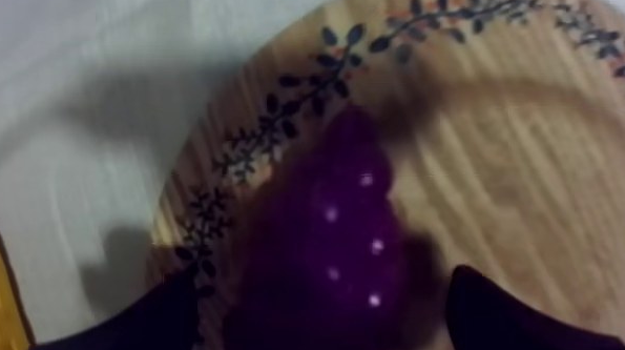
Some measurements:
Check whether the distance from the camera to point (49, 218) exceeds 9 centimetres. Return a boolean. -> True
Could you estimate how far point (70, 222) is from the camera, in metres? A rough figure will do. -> 0.19 metres
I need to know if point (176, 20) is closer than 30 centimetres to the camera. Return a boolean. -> True
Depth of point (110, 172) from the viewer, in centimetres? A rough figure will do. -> 19 centimetres
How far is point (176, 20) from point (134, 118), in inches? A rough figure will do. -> 2 inches
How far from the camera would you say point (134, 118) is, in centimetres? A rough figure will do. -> 18 centimetres
